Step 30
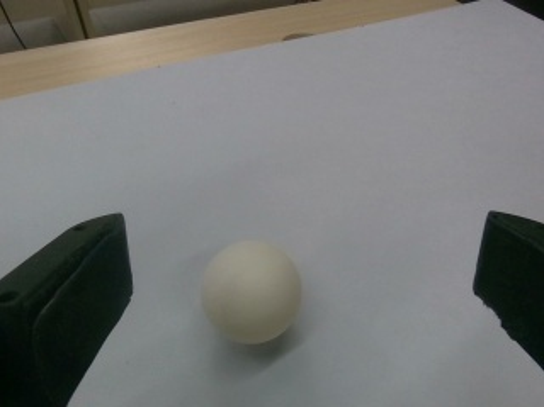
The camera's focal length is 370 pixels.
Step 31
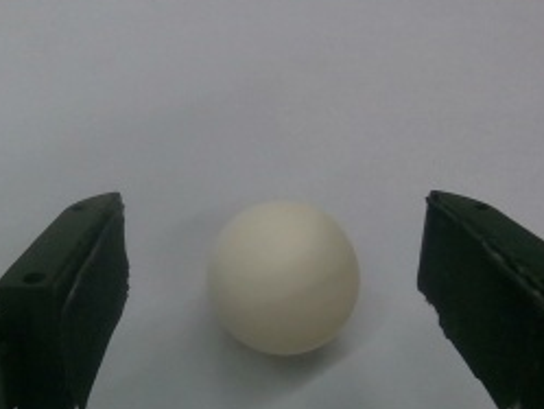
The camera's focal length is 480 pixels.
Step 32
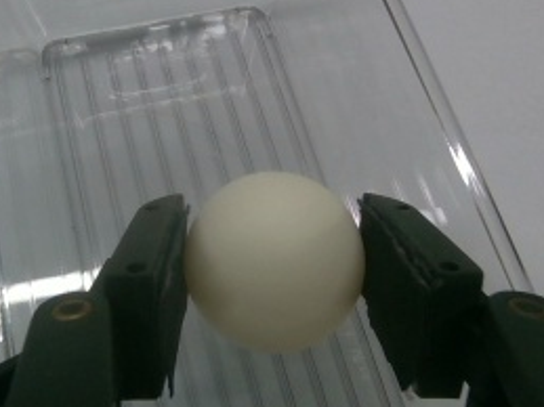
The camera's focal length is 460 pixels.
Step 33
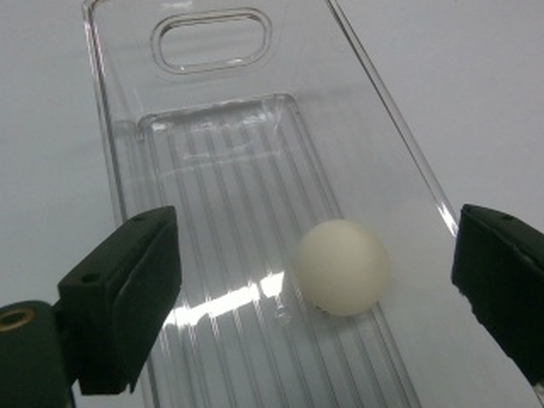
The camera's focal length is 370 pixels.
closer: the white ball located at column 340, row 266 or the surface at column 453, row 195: the white ball located at column 340, row 266
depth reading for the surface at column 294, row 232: 188 mm
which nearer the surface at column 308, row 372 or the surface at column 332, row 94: the surface at column 308, row 372
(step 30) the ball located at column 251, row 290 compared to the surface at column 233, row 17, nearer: the ball located at column 251, row 290
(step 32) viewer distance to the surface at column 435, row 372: 78 mm
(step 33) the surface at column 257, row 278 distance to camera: 177 mm
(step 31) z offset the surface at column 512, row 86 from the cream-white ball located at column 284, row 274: 105 mm
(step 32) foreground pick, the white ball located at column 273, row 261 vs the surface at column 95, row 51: the white ball located at column 273, row 261
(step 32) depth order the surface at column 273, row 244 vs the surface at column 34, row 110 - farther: the surface at column 34, row 110
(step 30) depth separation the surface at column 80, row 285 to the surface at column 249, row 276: 68 mm
